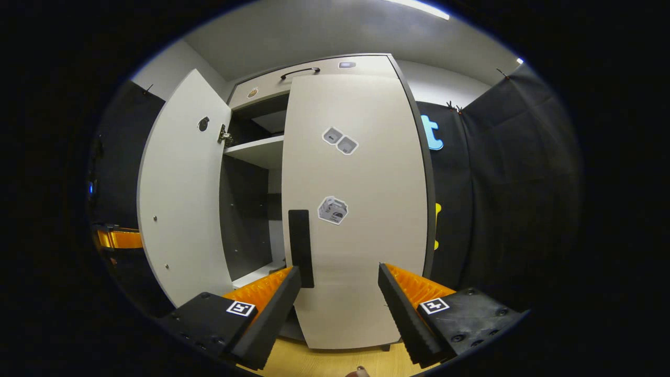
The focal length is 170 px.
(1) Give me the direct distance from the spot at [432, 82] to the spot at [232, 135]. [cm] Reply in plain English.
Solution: Between the spot at [432, 82] and the spot at [232, 135], the distance is 165.3cm.
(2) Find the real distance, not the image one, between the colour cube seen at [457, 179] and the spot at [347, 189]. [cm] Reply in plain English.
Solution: I can't tell, because I don't see any colour cube.
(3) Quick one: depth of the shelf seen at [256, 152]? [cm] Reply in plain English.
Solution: The shelf seen at [256, 152] sits 44.3cm from the camera.
